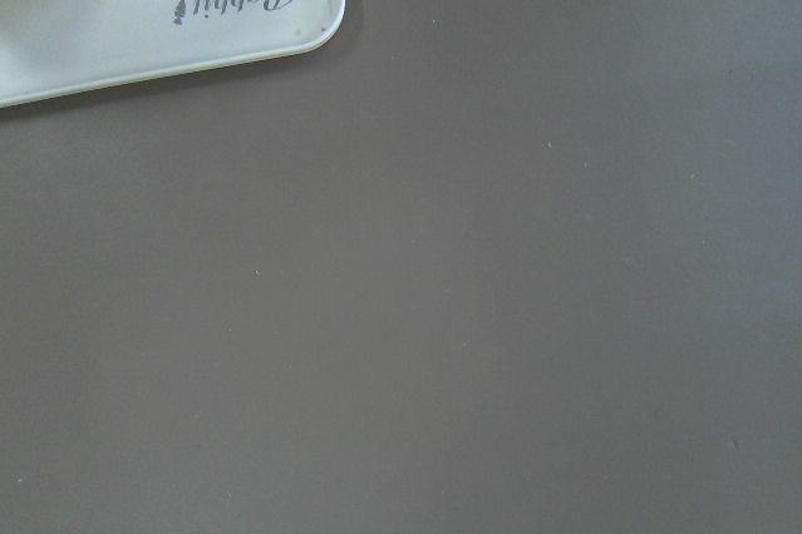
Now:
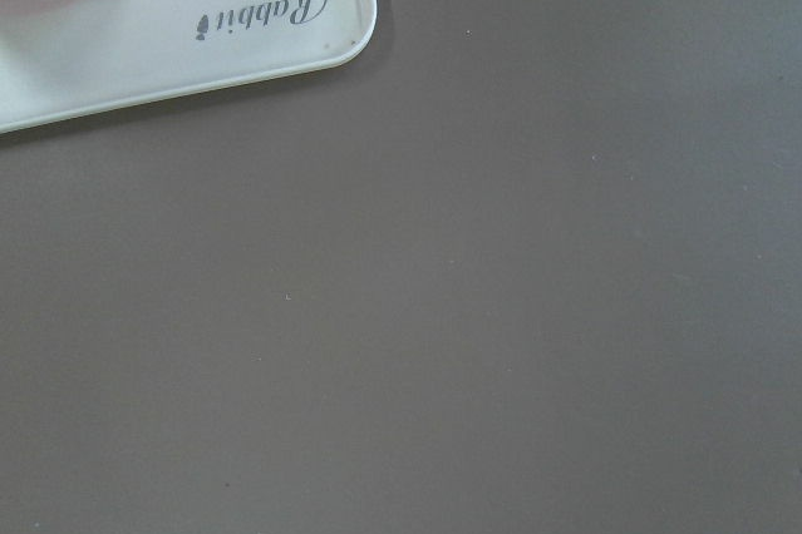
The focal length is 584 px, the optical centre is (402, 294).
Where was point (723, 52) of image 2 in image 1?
[676, 45]
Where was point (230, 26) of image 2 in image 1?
[206, 11]
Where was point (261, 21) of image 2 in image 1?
[236, 7]
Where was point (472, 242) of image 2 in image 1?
[433, 223]
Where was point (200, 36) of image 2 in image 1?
[177, 21]
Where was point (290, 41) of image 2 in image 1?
[263, 27]
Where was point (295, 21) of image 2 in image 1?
[268, 8]
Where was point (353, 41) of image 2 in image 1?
[323, 29]
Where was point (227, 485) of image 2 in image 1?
[198, 447]
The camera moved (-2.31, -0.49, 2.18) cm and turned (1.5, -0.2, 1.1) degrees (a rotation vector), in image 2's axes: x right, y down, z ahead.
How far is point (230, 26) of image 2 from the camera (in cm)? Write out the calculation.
Same point in image 1: (206, 11)
Lens distortion: small
With the camera's turn undone = (206, 11) rotated by (-1.5, 0.2, -1.1) degrees = (205, 34)
Shift in x = 205 - 230 = -25 px
Pixels from centre = 205 - 402 = -197 px
Depth = (focal length * move right - pixels from centre * move ahead) / shift = (584 * (-2.31) - (-197) * 2.18) / (-25) = (-1349.04 - (-429.46)) / (-25) = -919.58 / (-25) = 36.8 cm
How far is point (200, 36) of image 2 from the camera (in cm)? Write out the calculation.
Same point in image 1: (177, 21)
Lens distortion: small
With the camera's turn undone = (177, 21) rotated by (-1.5, 0.2, -1.1) degrees = (177, 44)
Shift in x = 177 - 200 = -23 px
Pixels from centre = 177 - 402 = -225 px
Depth = (focal length * move right - pixels from centre * move ahead) / shift = (584 * (-2.31) - (-225) * 2.18) / (-23) = (-1349.04 - (-490.5)) / (-23) = -858.54 / (-23) = 37.3 cm
